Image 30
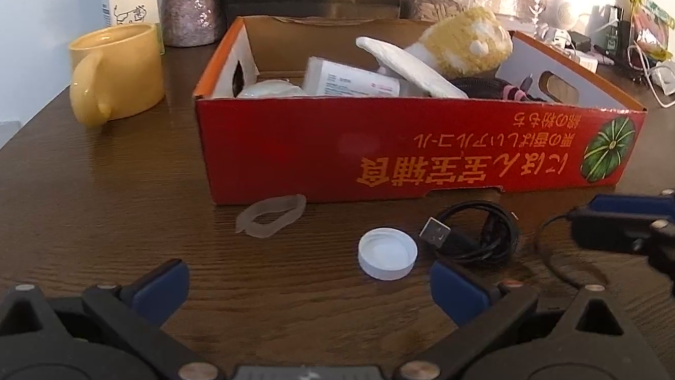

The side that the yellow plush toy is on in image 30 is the right.
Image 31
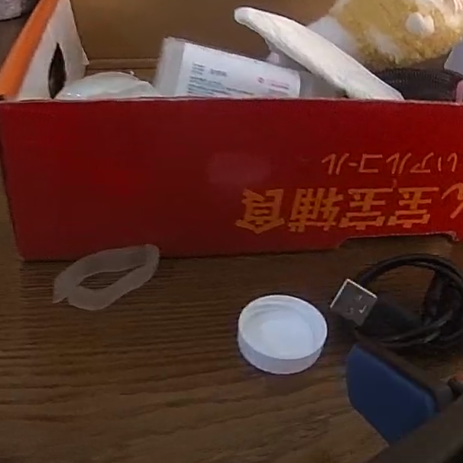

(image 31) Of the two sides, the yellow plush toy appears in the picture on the right.
